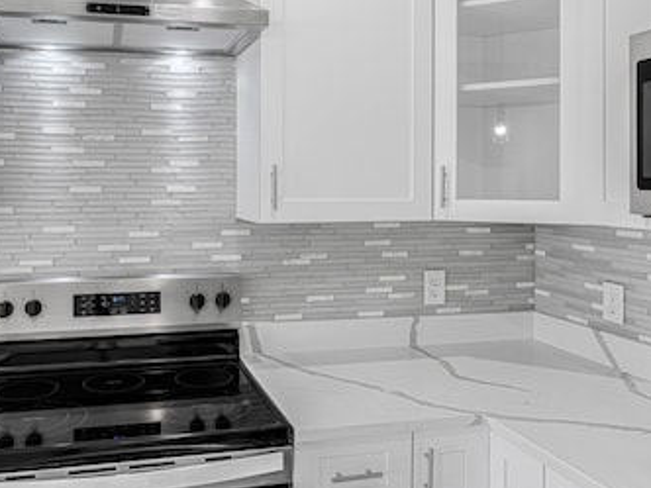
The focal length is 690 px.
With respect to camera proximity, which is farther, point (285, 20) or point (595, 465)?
point (285, 20)

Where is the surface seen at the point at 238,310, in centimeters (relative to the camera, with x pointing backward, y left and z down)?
(-214, 27, 20)

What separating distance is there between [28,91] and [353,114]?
3.09ft

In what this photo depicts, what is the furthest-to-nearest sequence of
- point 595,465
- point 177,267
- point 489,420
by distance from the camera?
point 177,267 > point 489,420 > point 595,465

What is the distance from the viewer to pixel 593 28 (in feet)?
5.73

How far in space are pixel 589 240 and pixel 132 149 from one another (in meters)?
1.45

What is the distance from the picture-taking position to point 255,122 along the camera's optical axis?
73.8 inches

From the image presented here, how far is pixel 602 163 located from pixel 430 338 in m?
0.89

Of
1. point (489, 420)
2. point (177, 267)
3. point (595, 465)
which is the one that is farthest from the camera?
point (177, 267)

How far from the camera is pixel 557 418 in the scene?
1716 mm

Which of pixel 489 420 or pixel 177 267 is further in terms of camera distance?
pixel 177 267

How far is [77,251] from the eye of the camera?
2.00m

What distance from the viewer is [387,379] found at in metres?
2.00

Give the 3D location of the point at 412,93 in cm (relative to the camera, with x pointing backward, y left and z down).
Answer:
(-197, -25, -43)

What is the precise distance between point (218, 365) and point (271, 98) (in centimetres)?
82

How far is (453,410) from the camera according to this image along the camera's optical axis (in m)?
1.76

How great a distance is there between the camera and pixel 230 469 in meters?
1.54

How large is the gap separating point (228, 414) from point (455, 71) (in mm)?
1116

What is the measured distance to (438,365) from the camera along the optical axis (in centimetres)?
217

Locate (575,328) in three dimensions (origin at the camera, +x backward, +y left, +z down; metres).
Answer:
(-2.33, -0.80, 0.26)

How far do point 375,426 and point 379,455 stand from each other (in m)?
0.08

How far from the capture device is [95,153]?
199 cm
